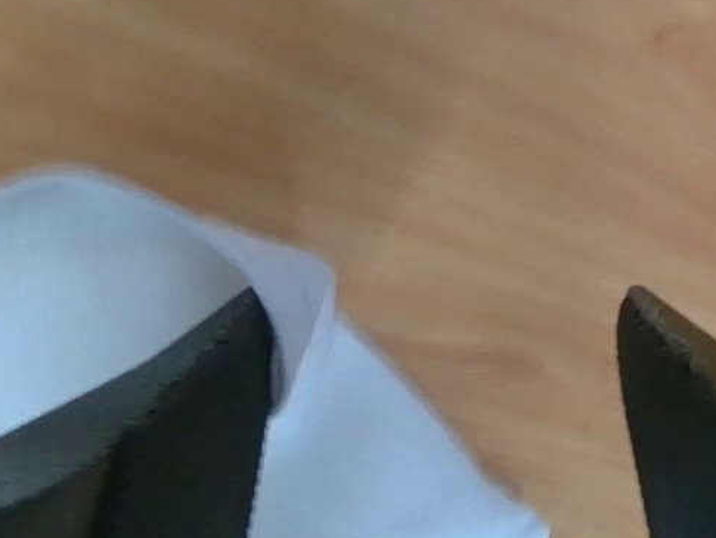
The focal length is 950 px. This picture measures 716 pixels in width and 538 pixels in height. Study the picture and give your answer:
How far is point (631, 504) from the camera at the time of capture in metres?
0.253

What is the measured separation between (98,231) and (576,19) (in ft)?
0.338

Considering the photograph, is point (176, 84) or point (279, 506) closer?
point (176, 84)

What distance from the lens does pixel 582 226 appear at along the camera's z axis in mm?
212

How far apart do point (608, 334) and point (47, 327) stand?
13.0 centimetres

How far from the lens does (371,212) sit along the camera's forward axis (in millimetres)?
187

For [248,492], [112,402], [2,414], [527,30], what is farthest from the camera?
[527,30]

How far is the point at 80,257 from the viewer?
6.29 inches

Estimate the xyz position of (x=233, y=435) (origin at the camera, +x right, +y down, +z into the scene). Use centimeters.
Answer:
(-1.5, 2.0, 12.3)

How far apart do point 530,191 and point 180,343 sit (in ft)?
0.356

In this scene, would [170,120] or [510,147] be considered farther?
[510,147]

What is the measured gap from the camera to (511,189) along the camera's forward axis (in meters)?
0.200

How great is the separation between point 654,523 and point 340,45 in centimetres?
9.8

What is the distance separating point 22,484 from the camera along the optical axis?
74mm

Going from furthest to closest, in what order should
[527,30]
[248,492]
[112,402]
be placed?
[527,30] → [248,492] → [112,402]

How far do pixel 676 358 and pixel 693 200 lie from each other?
13.1 centimetres

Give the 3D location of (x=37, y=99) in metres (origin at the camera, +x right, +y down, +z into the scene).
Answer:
(-0.050, -0.027, 0.154)

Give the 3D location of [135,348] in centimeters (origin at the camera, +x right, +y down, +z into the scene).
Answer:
(-3.7, 1.3, 16.7)

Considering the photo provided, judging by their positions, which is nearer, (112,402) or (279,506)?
(112,402)

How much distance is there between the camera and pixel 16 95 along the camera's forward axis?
15.3cm

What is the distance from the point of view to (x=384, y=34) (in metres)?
0.175

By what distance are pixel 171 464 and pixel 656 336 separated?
0.058 meters

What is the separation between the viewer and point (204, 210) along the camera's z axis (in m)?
0.172
